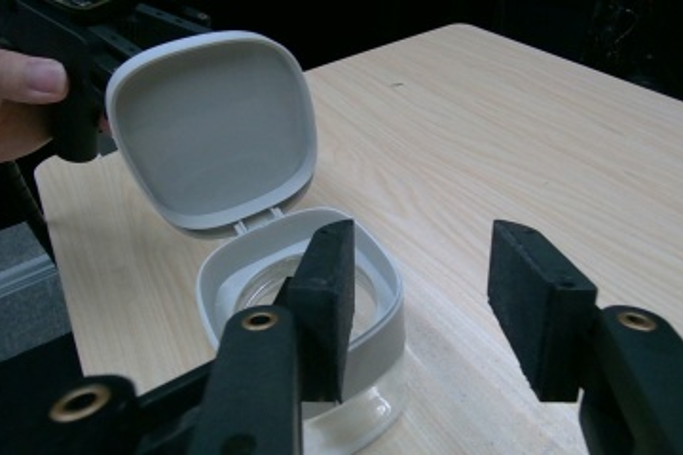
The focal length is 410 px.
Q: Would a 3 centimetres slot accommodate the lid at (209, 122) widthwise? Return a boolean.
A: False
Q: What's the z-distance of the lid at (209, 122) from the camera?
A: 0.164 metres
